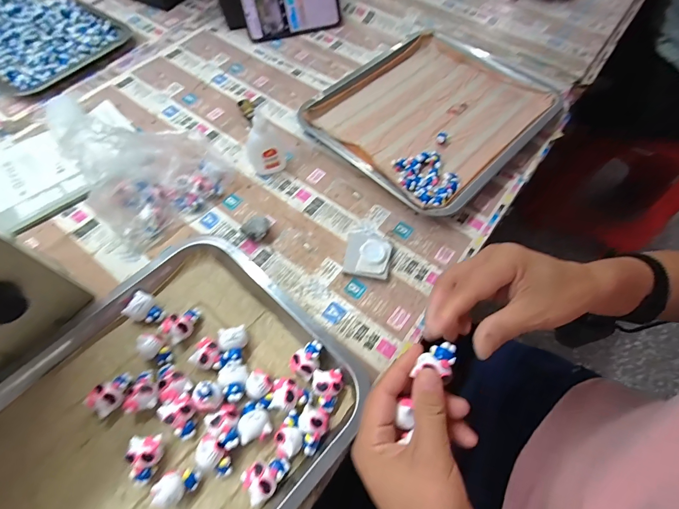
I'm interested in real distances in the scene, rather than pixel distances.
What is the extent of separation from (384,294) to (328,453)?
16.1cm

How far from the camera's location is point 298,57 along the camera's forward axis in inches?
21.76

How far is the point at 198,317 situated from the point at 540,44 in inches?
24.10

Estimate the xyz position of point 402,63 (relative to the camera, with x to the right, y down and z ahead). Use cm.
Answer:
(10.0, -30.3, 54.7)

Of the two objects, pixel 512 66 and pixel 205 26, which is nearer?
pixel 512 66

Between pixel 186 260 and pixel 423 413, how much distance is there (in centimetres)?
28.7

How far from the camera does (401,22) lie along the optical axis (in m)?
0.568

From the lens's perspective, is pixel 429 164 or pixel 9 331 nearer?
pixel 9 331

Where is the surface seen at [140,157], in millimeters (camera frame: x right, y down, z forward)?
(-221, -108, 384)

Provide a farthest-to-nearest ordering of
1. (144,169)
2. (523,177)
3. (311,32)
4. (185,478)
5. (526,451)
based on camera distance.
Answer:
1. (311,32)
2. (523,177)
3. (144,169)
4. (526,451)
5. (185,478)

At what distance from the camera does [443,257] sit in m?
0.398

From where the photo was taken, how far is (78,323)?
0.350 metres

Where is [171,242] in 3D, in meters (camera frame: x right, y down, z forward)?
(-0.193, -0.013, 0.397)

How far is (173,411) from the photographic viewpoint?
11.45 inches

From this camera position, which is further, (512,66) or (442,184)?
(512,66)

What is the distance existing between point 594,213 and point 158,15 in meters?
1.444

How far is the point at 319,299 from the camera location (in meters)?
0.368

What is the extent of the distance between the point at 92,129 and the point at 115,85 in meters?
0.235

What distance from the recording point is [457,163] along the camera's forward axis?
0.461 m

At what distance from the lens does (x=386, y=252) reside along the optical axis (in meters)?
0.383

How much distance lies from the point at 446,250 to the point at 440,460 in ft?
0.777

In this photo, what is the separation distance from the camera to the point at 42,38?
1.770 ft

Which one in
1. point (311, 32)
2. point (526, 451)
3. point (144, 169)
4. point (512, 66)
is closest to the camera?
point (526, 451)
